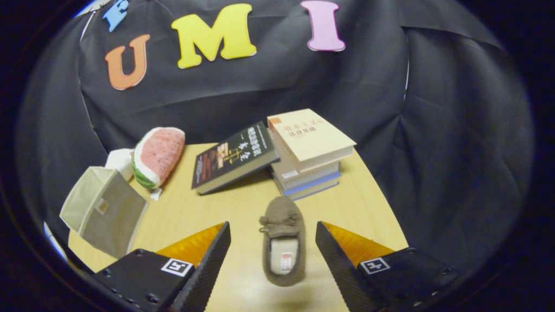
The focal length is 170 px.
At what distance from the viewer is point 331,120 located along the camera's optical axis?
2.603 ft

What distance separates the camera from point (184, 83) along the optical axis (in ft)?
2.05

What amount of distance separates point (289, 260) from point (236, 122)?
2.198 ft

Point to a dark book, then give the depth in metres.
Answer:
(232, 158), 0.464 metres

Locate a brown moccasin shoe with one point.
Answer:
[282,241]

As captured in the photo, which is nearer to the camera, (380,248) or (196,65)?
(380,248)

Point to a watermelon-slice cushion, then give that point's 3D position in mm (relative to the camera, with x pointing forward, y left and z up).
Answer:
(160, 154), at (482, 387, -1)

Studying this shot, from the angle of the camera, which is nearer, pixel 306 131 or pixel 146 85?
pixel 306 131

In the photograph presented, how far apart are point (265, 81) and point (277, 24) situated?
0.996 feet

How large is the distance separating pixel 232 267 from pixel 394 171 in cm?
92.3

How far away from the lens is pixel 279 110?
0.75m

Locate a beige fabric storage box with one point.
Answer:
(102, 211)

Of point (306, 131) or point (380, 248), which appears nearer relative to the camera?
point (380, 248)

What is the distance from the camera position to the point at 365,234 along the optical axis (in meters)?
0.31

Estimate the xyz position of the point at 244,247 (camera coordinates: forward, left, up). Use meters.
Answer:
(0.318, 0.070, -0.226)

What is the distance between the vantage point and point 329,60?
61.4cm

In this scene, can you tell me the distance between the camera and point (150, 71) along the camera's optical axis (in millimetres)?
553

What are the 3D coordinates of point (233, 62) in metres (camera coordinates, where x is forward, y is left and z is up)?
(0.601, 0.180, 0.437)

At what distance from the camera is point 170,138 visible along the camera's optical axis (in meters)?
0.56

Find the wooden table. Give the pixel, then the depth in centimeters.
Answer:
(360, 211), 37.3 centimeters

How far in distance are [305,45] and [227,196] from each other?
2.310 ft

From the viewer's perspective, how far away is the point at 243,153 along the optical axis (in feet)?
1.51
